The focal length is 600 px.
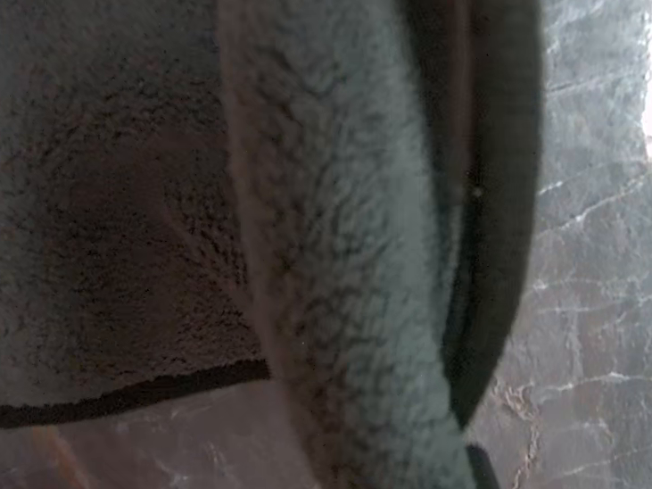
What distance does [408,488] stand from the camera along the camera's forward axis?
0.078 meters

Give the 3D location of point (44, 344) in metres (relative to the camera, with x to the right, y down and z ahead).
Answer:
(-0.065, 0.020, 0.164)

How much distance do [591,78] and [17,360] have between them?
14.8cm

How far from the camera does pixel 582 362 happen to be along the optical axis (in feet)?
0.476

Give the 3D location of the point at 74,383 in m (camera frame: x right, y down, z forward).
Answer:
(-0.059, 0.030, 0.170)

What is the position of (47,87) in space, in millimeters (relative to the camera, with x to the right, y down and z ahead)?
(-54, -30, 129)

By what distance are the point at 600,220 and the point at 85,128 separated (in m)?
0.111

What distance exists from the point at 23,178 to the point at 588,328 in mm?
129

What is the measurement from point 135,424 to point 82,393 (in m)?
0.015

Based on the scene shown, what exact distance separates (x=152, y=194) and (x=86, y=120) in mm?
19

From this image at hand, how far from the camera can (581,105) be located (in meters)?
0.115

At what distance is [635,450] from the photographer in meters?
0.156

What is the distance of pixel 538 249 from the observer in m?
0.132

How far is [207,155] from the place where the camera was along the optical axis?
132mm

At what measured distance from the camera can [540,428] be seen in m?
0.157

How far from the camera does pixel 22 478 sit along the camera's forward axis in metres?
0.192

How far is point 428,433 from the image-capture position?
8.1 centimetres

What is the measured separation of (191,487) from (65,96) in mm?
106
